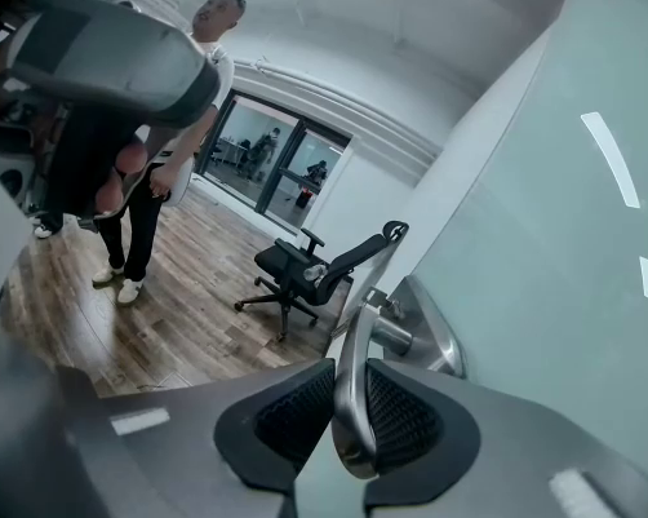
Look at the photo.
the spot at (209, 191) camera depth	2.75 metres
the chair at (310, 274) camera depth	1.32 metres
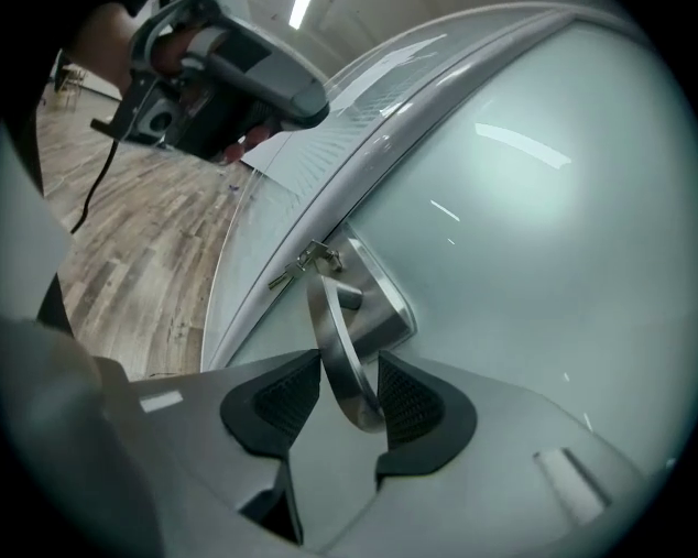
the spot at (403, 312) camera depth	0.13 metres
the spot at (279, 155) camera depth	0.80 metres
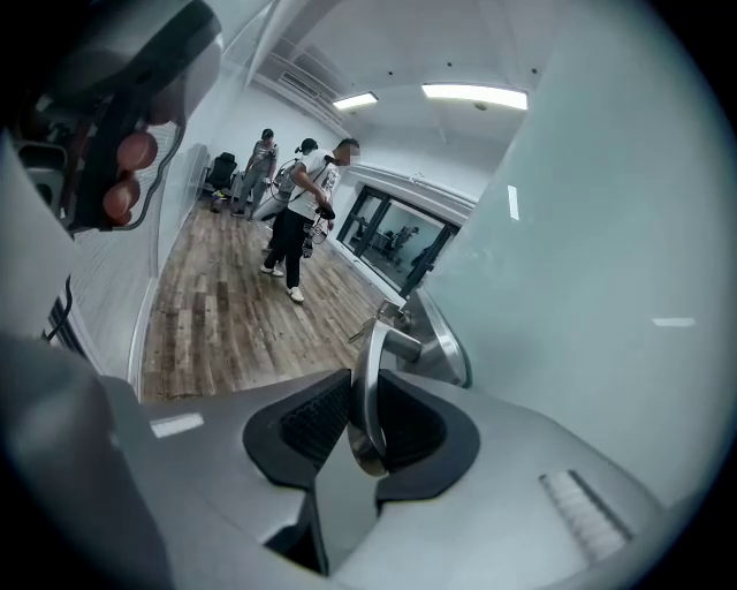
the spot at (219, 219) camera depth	1.95 metres
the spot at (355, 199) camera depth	3.67 metres
